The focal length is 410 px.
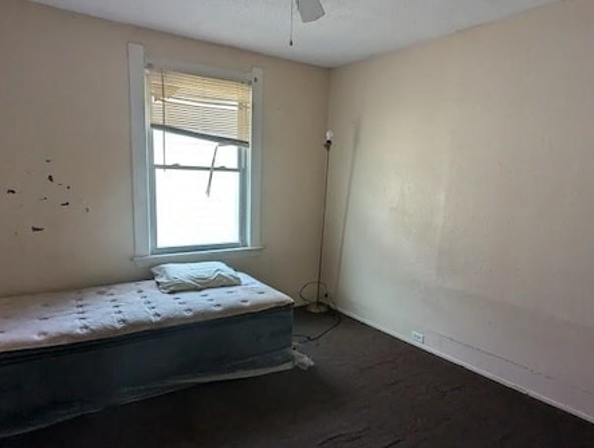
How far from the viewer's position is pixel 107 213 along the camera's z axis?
310 cm

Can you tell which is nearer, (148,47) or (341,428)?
(341,428)

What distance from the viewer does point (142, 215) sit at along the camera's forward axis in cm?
324

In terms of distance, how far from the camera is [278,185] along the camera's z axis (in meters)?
3.95

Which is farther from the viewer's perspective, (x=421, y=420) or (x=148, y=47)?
(x=148, y=47)

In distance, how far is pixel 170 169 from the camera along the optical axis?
11.2ft

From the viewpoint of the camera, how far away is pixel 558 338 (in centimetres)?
249

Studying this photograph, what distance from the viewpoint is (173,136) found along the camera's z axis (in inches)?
133

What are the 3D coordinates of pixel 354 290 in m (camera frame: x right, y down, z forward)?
(0.56, 0.66, 4.00)

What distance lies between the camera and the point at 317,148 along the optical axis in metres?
4.16

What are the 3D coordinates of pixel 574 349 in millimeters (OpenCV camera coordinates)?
(1651, 751, 2421)

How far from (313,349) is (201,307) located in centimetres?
106

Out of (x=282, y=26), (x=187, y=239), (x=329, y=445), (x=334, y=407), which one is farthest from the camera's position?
(x=187, y=239)

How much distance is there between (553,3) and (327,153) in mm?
2170

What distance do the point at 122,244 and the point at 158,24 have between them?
1.66 m

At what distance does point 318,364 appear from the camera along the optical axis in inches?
118

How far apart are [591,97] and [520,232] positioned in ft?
2.79

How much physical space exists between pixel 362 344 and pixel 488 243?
4.22 ft

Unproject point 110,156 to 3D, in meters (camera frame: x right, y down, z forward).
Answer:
(-1.40, -0.50, 3.07)

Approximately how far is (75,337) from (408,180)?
2654 millimetres

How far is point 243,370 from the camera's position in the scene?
9.12 ft

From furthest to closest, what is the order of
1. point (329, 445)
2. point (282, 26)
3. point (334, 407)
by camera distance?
point (282, 26), point (334, 407), point (329, 445)
